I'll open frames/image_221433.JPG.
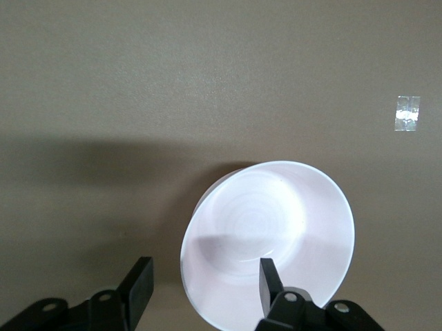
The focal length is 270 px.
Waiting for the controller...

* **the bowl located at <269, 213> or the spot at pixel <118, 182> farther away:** The bowl located at <269, 213>
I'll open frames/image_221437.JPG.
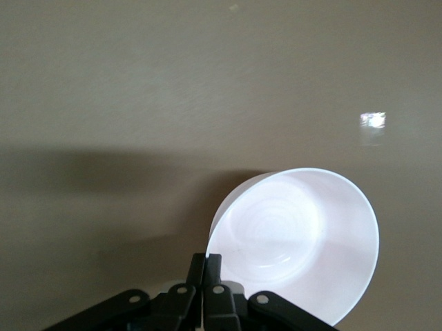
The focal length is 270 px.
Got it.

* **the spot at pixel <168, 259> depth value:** 21.1 cm
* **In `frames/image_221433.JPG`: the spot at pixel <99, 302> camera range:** 10.8 cm
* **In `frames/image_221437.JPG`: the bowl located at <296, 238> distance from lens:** 22.0 cm
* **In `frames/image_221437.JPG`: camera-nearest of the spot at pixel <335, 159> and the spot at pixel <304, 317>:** The spot at pixel <304, 317>
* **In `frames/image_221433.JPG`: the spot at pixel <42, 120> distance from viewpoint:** 16.5 cm
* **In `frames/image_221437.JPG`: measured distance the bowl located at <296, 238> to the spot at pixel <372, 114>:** 13.5 cm
